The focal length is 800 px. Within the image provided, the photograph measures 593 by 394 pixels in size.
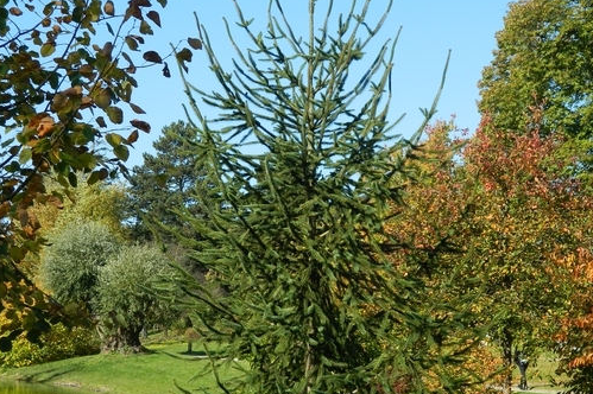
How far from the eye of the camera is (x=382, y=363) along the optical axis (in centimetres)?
819

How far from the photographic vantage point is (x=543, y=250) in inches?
633

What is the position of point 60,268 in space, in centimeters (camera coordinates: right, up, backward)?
(-1296, -395, -4440)

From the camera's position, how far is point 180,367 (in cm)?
3578

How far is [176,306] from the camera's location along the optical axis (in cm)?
903

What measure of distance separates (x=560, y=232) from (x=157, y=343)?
4323 centimetres

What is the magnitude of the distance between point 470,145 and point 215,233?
9.70 metres

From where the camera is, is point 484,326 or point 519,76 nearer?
point 484,326

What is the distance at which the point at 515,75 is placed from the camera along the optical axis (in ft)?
92.6

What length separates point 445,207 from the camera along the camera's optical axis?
16.7m

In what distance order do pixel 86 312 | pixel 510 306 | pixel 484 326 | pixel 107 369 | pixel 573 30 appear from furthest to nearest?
pixel 107 369
pixel 573 30
pixel 510 306
pixel 484 326
pixel 86 312

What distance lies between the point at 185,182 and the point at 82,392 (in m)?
40.3

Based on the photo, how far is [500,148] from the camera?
56.0 ft

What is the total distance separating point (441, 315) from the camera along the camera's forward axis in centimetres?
1208

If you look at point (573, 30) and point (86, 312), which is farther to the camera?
point (573, 30)

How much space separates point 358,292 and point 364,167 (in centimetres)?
140

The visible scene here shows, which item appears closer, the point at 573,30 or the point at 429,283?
the point at 429,283

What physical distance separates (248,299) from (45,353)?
38.8m

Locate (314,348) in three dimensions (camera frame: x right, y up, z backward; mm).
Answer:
(199, -1688, -8892)

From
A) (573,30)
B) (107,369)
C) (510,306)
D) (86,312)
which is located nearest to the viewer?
(86,312)

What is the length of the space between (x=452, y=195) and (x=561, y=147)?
383 inches

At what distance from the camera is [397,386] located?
41.1 feet

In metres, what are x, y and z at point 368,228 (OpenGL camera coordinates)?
(0.80, -0.35, -8.84)
